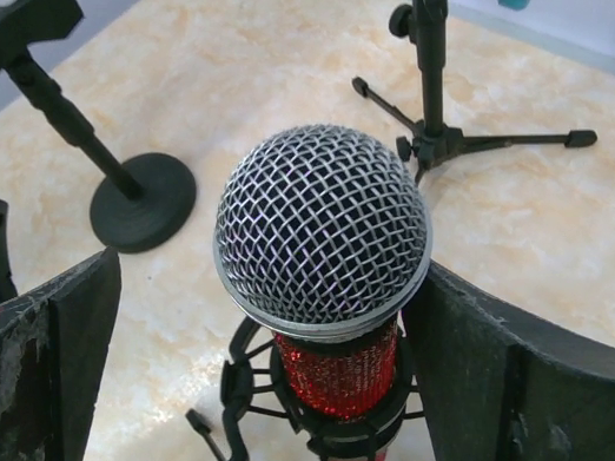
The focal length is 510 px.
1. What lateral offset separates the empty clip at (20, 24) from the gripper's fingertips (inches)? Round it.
left: 6 inches
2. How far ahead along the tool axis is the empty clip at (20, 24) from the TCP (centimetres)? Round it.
22 centimetres
